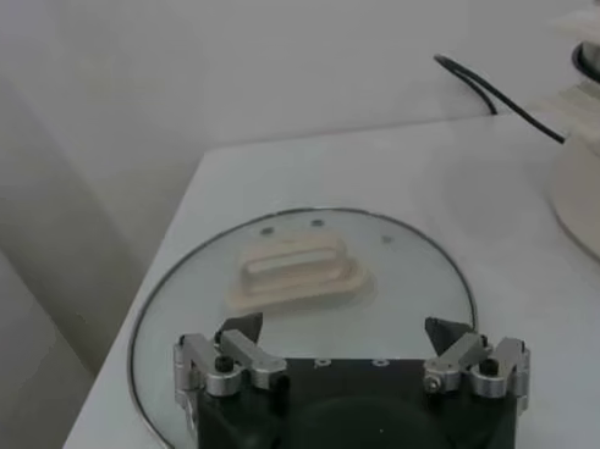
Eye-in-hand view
Find the distance between point x=18, y=343 and the camera. Use centimetres. Number only.
=> 60.3
Along the viewing direction, how far away is point x=538, y=25 in centimetres? Number only.
=> 53.5
i need the depth for point x=328, y=117
Use centimetres. Number only.
=> 61.6
Length of the straight line joining point x=242, y=76 and point x=92, y=129 in centimetres? Number only.
=> 25.1
Is point x=242, y=76 at a shallower depth than point x=365, y=232? Answer yes or no.
=> No
Need depth of point x=92, y=129 from the camera. Use centimetres. Number only.
=> 63.3
Can you tell how far point x=447, y=127 is from the camera in centimetres? Number only.
=> 59.1
